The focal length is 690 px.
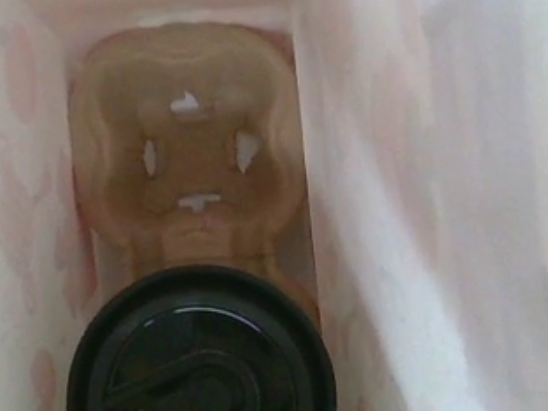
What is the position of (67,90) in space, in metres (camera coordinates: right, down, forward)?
(-0.094, -0.052, 0.306)

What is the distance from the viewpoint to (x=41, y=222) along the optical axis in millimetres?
249

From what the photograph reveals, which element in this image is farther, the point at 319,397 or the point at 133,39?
the point at 133,39

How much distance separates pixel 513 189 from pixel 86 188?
23.0cm

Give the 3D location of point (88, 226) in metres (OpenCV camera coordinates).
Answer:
(-0.088, 0.010, 0.319)

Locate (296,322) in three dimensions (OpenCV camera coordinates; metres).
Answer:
(0.007, 0.038, 0.224)

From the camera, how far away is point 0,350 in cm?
19.5

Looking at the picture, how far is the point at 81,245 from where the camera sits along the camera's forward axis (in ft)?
1.006

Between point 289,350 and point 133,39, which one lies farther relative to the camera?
point 133,39

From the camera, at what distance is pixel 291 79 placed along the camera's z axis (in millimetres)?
312

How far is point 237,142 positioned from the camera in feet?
1.161

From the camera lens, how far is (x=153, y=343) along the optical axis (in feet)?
0.707

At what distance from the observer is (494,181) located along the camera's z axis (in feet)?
0.405

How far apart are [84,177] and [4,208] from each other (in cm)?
10.1

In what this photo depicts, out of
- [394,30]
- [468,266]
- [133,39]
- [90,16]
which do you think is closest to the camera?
[468,266]

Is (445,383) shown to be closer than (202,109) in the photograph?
Yes

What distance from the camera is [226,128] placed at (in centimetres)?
35.3

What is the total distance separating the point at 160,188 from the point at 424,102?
213 millimetres

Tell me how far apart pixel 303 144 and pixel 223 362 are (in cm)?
12.6

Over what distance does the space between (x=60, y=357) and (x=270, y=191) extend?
12.5 centimetres

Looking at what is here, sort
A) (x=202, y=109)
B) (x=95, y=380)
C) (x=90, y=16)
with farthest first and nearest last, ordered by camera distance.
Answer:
1. (x=202, y=109)
2. (x=90, y=16)
3. (x=95, y=380)

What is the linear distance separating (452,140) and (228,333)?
105 mm

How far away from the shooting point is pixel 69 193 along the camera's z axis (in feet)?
0.971
